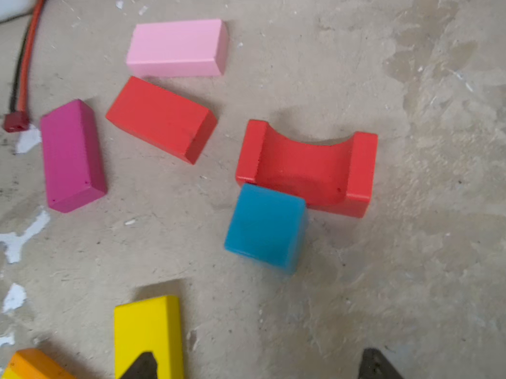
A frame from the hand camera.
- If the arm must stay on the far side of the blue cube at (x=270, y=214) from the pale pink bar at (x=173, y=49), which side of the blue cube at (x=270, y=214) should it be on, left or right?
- Right.
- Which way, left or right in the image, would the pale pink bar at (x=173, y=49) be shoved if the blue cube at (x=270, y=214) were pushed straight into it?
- Left.
